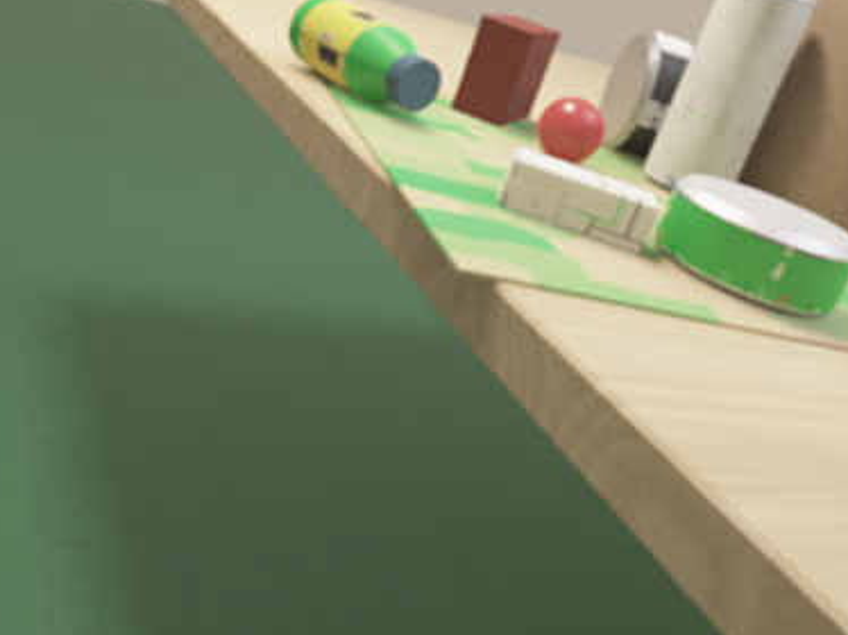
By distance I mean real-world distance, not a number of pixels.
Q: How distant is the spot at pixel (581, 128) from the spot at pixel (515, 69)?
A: 7.4 cm
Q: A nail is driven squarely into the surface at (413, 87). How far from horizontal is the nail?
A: 0 degrees
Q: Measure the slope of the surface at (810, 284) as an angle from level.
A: 90 degrees
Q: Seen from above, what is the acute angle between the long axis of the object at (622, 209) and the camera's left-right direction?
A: 7 degrees
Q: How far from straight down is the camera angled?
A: 68 degrees
